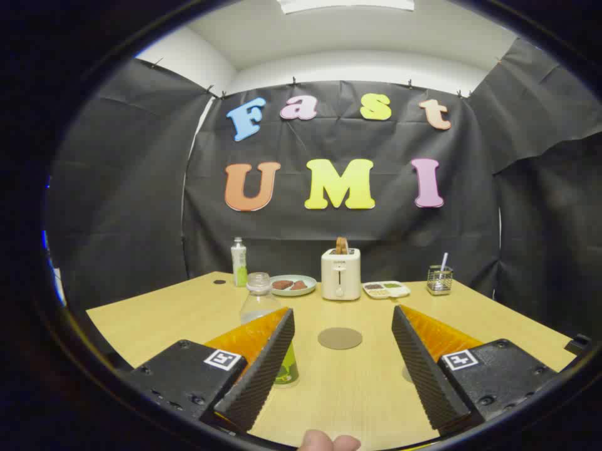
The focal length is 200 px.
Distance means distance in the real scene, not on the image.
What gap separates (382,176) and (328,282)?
0.657m

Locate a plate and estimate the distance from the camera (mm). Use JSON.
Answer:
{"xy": [293, 285], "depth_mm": 761}

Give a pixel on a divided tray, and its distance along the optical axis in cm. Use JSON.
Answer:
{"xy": [385, 289], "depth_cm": 62.4}

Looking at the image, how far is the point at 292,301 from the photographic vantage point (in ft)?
1.984

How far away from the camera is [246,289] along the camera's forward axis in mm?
714

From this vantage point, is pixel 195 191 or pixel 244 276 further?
pixel 195 191

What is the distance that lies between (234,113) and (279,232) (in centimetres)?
101.0

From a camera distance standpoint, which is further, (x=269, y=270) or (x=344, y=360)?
(x=269, y=270)

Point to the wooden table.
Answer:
(353,395)

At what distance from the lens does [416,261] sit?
833 mm

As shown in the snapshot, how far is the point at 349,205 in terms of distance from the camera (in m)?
0.939

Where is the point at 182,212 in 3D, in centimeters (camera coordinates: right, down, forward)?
(-69.4, -8.6, 101.4)

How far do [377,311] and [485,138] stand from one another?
1.278 metres

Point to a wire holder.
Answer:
[439, 279]

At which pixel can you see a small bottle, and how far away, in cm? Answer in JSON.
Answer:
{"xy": [238, 262], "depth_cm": 73.5}

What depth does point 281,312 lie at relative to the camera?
0.139m

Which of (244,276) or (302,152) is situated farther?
(302,152)

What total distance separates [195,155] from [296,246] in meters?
0.923

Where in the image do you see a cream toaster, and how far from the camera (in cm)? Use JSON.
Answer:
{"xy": [341, 274], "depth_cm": 59.4}

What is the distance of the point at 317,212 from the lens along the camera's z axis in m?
0.966

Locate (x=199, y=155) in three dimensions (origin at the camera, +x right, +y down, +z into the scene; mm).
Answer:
(-672, -496, 1080)

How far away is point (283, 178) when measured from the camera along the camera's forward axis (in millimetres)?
1017

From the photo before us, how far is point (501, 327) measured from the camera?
0.206 metres
